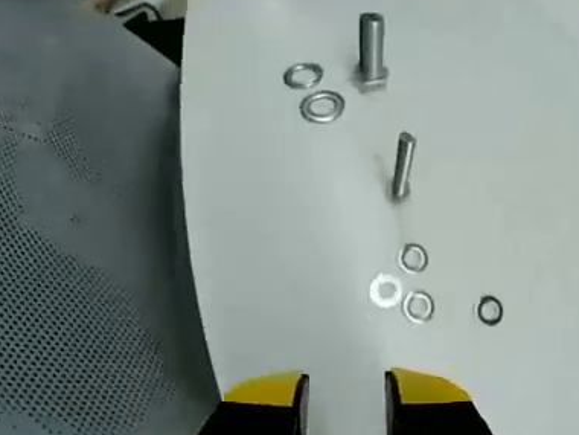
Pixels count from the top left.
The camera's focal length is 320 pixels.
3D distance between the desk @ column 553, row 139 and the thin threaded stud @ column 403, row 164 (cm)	17.3
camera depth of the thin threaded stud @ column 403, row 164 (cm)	17.2
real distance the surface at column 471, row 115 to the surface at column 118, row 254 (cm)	30.2
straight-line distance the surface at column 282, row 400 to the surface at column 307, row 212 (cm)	14.9
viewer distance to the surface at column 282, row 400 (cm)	8.3
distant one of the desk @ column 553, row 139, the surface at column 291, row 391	desk @ column 553, row 139
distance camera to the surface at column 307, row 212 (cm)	22.0
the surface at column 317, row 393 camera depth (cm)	16.9
